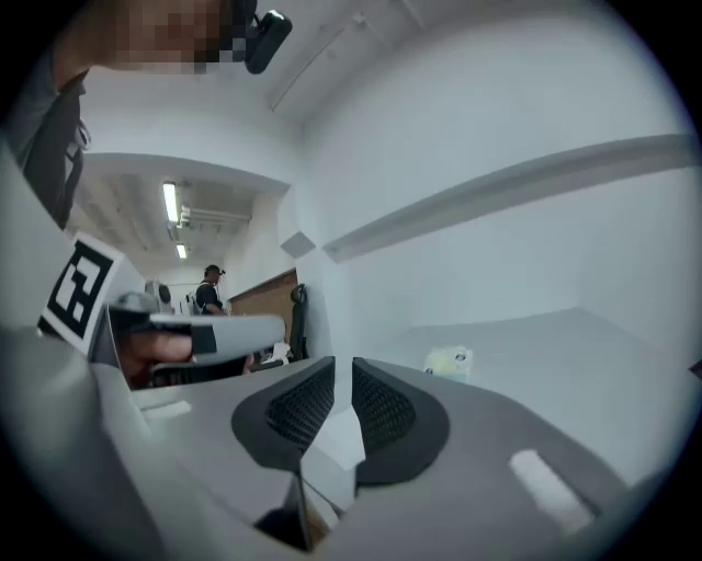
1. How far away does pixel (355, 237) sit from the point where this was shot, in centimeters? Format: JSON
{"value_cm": 131.0}
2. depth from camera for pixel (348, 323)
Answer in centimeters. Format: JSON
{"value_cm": 146.3}
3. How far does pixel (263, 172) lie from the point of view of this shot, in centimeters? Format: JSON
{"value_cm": 121.8}
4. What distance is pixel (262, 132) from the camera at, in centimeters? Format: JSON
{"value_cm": 121.7}
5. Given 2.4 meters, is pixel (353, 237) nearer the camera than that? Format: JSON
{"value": true}
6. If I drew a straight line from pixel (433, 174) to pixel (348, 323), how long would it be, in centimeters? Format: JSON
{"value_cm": 129.9}
